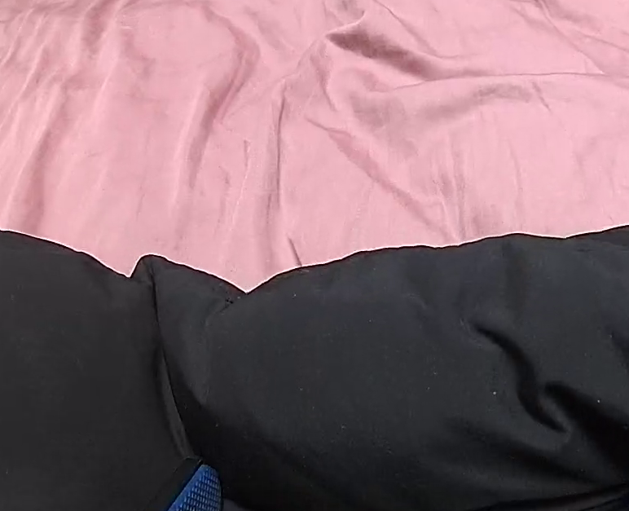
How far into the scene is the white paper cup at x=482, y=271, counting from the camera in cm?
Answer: no white paper cup in view
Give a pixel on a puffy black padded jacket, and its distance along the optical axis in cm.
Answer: x=501, y=351, 9.5 centimetres
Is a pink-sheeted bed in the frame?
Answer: yep
